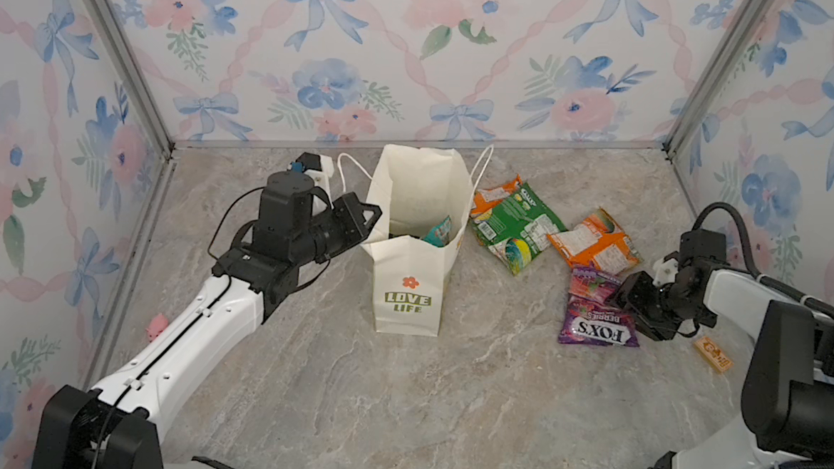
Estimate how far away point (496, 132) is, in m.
1.260
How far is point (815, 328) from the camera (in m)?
0.516
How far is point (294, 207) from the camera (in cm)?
62.4
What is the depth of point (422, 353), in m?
0.919
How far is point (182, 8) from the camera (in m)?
1.007
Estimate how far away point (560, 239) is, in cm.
102.6
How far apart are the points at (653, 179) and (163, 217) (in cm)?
106.2
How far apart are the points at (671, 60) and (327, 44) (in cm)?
70.8
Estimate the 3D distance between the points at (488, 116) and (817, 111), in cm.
59.3
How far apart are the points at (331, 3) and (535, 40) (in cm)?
40.9
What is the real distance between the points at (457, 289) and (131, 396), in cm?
65.7
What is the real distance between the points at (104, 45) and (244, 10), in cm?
27.6
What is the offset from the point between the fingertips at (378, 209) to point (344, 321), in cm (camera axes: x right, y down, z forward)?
-6.4, 20.4, 13.9
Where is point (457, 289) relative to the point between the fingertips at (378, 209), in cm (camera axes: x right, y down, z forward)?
14.5, 15.3, 18.6
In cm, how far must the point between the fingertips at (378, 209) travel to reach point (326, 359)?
29.4
